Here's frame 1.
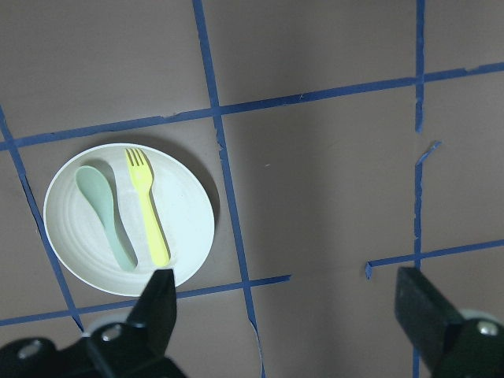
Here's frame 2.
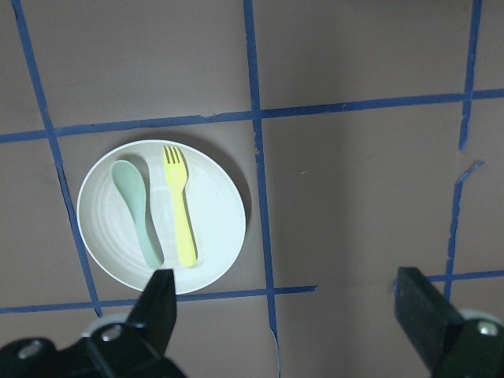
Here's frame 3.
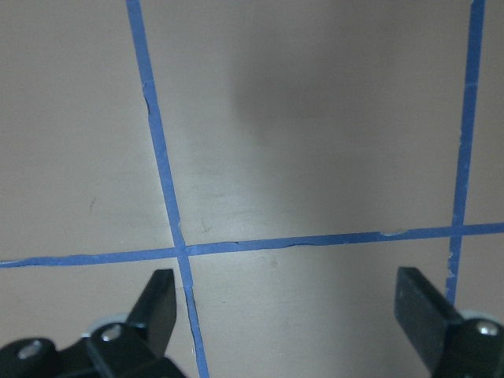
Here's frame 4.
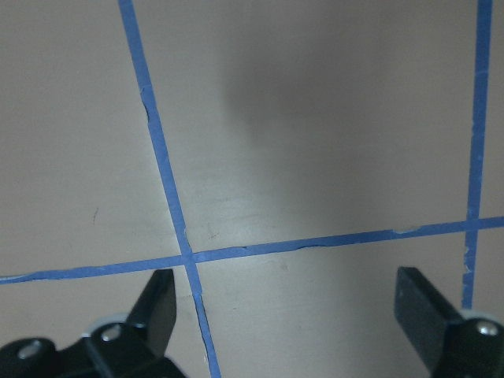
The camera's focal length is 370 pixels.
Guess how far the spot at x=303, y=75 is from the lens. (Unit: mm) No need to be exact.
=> ~265 mm
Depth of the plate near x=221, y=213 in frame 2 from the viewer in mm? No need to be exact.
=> ~453 mm
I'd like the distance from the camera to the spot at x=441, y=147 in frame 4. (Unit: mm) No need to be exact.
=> ~280 mm
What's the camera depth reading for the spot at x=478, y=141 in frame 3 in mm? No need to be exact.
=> ~286 mm
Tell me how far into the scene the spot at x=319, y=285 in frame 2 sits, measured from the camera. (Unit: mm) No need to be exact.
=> ~490 mm
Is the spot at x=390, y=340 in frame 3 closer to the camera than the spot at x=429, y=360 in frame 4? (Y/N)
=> N
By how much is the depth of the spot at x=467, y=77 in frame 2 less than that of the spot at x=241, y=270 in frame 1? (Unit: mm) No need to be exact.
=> 87 mm
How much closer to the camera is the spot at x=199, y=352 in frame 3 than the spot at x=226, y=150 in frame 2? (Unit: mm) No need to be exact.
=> 69 mm
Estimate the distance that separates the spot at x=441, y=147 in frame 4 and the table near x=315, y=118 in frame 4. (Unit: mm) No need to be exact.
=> ~99 mm
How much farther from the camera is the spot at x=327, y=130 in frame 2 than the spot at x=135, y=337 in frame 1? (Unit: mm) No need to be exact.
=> 324 mm
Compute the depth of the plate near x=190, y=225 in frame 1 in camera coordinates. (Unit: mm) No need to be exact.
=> ~462 mm
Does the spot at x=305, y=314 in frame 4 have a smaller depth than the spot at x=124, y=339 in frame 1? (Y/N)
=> N
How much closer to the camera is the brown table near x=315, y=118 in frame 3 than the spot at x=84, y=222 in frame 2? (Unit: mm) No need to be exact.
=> 160 mm
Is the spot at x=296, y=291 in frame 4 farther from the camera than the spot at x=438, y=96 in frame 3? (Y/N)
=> Y
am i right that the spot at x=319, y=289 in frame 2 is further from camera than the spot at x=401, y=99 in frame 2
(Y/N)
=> Y
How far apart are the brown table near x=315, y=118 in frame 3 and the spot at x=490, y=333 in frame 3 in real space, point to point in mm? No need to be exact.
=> ~210 mm
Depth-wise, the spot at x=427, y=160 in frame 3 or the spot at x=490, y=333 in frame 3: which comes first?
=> The spot at x=490, y=333 in frame 3
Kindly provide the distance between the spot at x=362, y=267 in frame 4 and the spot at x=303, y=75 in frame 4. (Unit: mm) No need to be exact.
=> ~169 mm
